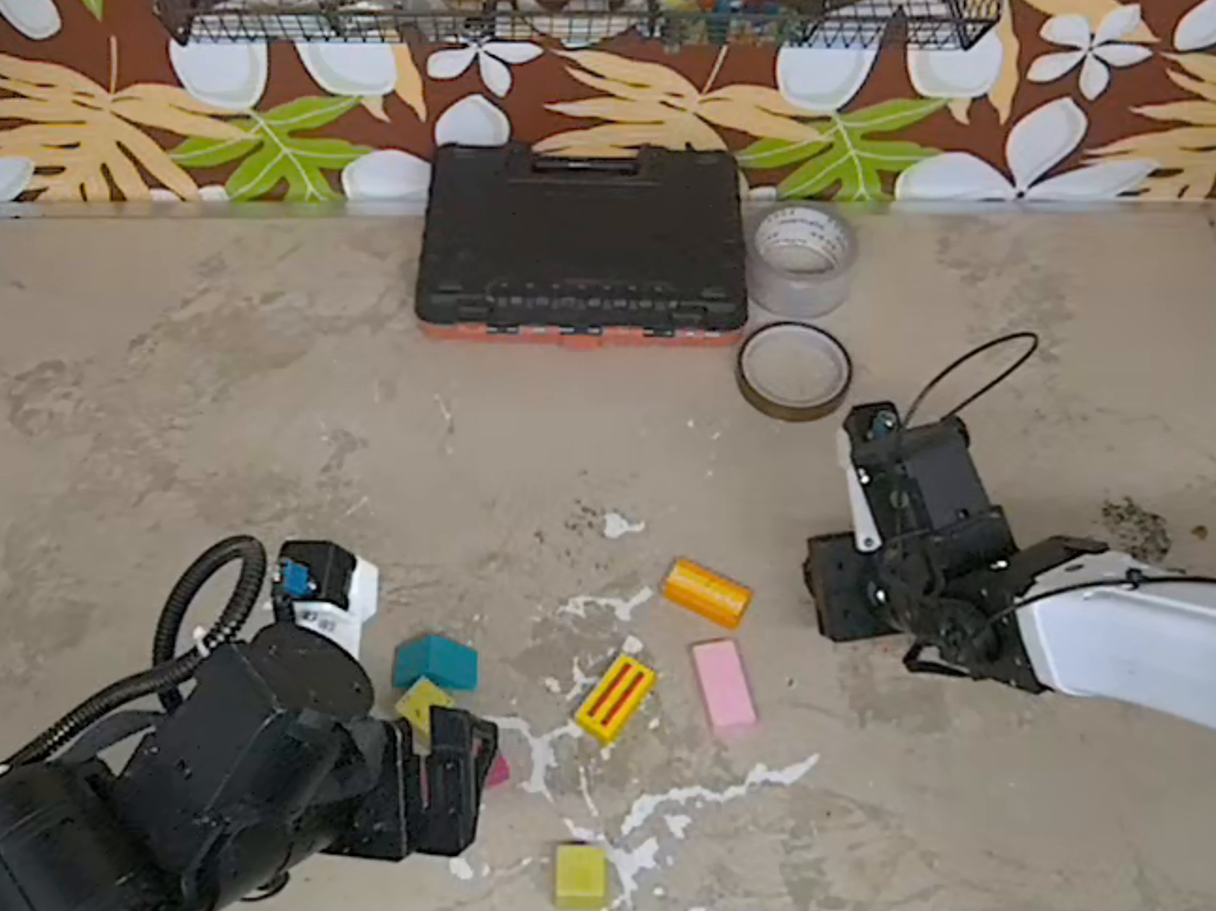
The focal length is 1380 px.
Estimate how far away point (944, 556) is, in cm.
75.6
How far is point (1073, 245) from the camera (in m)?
1.222
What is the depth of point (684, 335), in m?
1.107
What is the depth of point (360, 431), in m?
1.076
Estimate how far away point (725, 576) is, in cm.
99.0
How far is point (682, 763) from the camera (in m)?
0.911
